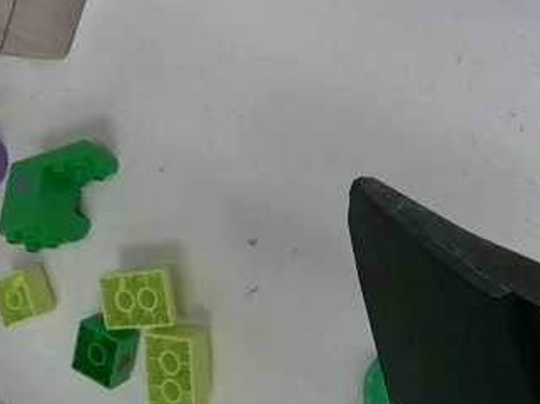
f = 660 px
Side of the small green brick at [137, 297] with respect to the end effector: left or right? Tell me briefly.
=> Confirmed: left.
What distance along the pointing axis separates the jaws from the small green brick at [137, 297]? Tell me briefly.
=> Approximately 78 mm.
